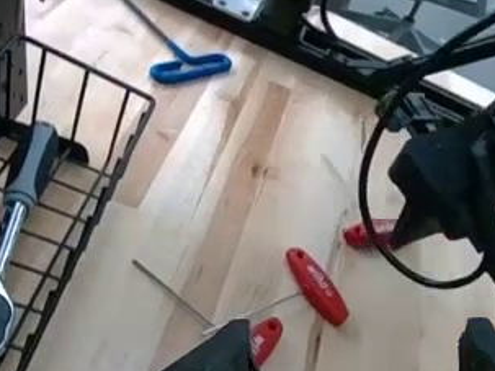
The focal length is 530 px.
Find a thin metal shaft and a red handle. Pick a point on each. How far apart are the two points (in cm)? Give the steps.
Thin metal shaft: pixel (138, 265), depth ≈ 40.2 cm
Red handle: pixel (324, 298), depth ≈ 43.4 cm
Offset across the image ≈ 14.5 cm
Depth offset = 43.4 - 40.2 = 3.2 cm
Distance = sqrt(offset across the image^2 + depth offset^2) = sqrt(14.5^2 + 3.2^2) = 14.8 cm
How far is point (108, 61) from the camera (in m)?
0.53
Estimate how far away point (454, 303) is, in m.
0.52
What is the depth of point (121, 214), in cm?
42.4
